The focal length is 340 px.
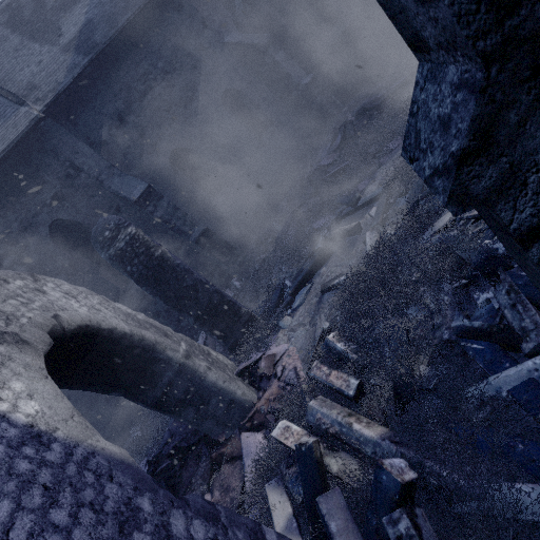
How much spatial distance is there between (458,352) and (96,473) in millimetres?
2919

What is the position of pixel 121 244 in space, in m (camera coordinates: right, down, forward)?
(-3.02, -0.51, 7.21)

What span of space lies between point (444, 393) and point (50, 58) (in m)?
13.8

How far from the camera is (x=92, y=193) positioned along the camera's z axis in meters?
10.4

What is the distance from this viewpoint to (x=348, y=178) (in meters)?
8.29

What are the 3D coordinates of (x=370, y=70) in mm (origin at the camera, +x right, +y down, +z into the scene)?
(3266, -6378, 10813)

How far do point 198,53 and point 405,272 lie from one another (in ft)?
37.2

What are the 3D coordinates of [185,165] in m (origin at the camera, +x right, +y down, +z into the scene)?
(-2.83, -3.54, 11.84)

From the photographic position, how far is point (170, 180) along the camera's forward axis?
11484mm

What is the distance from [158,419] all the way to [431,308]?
7.42 m

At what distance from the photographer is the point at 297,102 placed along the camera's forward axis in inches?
494

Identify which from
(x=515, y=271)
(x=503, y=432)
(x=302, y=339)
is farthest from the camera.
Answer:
(x=302, y=339)

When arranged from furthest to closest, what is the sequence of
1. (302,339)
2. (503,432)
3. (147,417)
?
1. (147,417)
2. (302,339)
3. (503,432)

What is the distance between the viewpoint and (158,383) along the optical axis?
488 centimetres

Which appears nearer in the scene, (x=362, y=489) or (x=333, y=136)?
(x=362, y=489)

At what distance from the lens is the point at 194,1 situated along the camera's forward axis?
39.8 ft

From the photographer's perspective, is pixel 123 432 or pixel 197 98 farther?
pixel 197 98

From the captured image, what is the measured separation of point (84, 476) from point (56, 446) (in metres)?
0.24

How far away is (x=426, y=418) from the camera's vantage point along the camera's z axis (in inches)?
112

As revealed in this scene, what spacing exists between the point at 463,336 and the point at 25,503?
319cm

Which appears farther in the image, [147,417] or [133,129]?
[133,129]

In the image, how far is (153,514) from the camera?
1811mm

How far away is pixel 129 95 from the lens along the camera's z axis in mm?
11076
